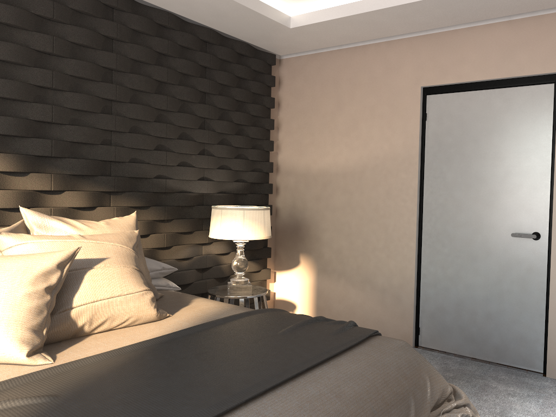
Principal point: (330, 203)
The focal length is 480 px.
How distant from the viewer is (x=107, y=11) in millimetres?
3076

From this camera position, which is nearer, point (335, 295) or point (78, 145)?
point (78, 145)

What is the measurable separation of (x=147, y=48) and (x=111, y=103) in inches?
18.9

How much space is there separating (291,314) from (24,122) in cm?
183

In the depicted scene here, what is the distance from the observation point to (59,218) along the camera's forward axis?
238 cm

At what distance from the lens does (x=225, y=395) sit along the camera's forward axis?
1.43 metres

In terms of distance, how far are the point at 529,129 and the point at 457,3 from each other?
1013mm

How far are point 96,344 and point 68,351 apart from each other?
103 millimetres

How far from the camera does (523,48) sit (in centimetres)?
337

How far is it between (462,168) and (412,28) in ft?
3.73

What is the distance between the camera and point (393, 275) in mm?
3945

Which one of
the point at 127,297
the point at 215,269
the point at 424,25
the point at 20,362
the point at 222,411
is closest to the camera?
the point at 222,411

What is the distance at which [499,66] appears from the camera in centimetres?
346

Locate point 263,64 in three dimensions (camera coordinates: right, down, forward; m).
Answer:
(-0.60, -1.24, 4.28)

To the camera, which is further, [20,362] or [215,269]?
[215,269]

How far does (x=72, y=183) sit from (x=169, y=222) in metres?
0.78

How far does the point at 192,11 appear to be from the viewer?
343cm

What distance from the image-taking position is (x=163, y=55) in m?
3.45

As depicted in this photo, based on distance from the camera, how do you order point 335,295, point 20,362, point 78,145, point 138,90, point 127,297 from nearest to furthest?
point 20,362
point 127,297
point 78,145
point 138,90
point 335,295

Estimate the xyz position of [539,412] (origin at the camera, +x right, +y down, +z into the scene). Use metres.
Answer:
(1.20, 1.20, 2.75)

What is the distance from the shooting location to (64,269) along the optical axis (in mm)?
1854

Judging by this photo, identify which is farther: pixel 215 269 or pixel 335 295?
pixel 335 295

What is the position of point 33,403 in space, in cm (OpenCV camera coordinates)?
(-82, 55, 132)
